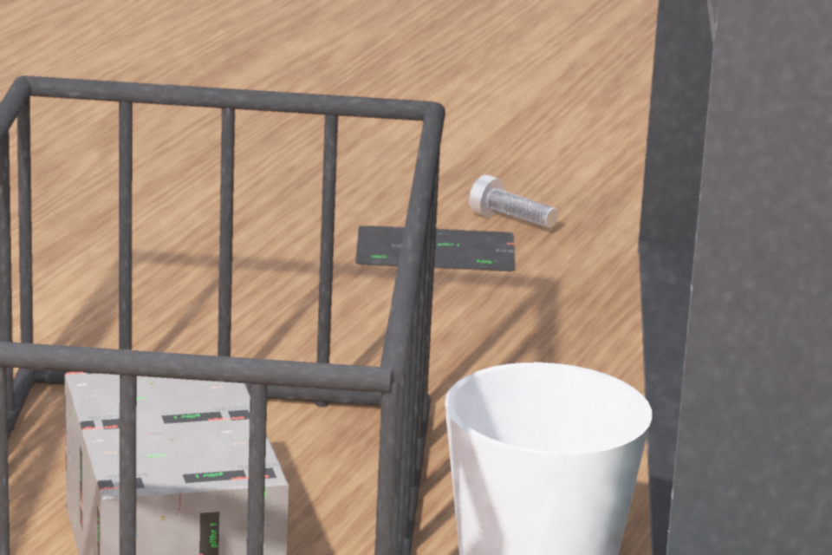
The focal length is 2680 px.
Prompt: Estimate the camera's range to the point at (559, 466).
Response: 3 feet from the camera.

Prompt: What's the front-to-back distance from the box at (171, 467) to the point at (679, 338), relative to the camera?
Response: Roughly 1 foot farther from the camera.

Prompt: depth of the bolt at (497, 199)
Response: Maybe 5 feet.

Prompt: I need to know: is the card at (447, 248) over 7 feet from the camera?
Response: nope

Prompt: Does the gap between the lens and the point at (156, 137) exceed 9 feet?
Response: nope

